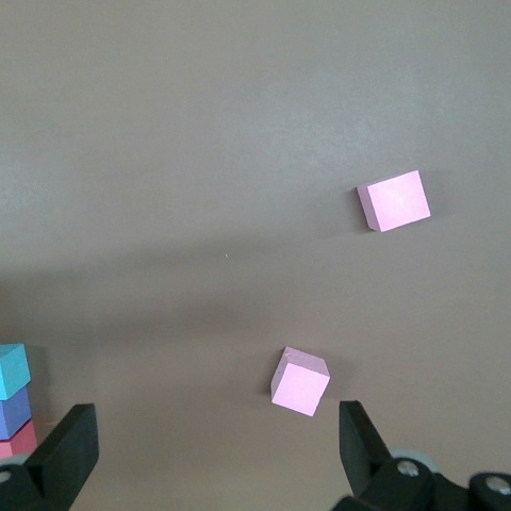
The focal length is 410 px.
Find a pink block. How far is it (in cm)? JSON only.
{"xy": [394, 202], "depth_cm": 49.5}
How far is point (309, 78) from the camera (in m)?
0.534
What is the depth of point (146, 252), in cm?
58.3
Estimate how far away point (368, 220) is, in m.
0.543
